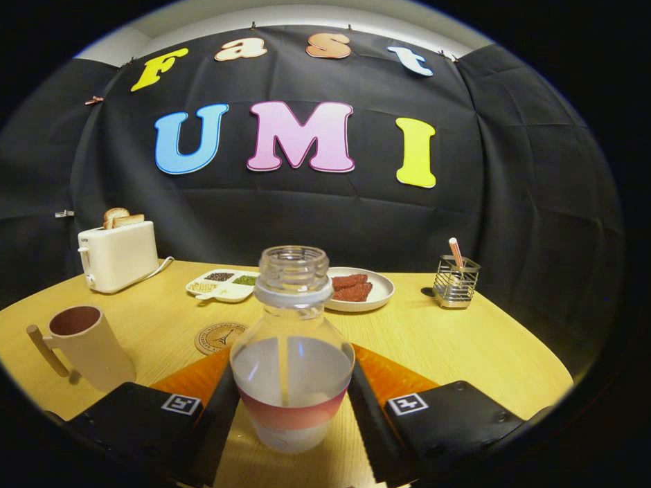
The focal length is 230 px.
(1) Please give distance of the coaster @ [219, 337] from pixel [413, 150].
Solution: Roughly 80.1 cm
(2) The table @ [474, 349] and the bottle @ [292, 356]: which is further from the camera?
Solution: The table
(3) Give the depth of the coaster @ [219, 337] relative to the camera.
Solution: Roughly 24.9 cm
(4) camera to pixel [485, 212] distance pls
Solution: Roughly 72.3 cm
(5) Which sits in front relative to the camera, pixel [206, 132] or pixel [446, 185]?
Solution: Pixel [206, 132]
